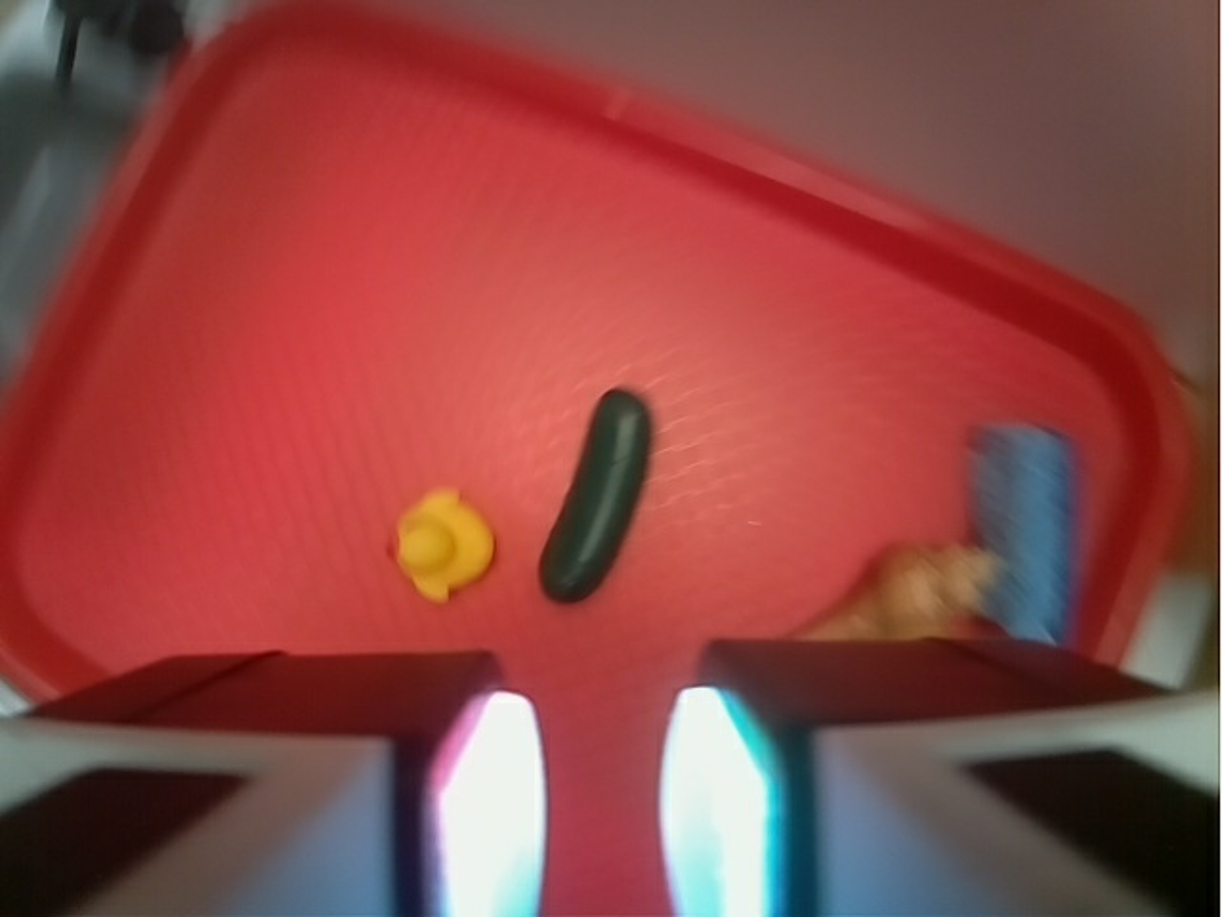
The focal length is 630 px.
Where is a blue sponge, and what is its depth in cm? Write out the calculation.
Pixel: (1024, 469)
Opposite edges: (978, 534), (1075, 534)
Size in pixels = 1075 − 978 = 97 px
Physical size ≈ 3.1 cm
Depth = focal length × physical size / size in pixels = 630 × 3.1 / 97 = 20.1 cm
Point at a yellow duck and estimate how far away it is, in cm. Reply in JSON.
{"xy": [443, 545], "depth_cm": 20.7}
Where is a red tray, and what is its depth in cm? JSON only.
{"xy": [375, 262], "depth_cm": 23.6}
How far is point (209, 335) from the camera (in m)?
0.238
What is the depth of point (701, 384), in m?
0.228
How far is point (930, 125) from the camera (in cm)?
22.2
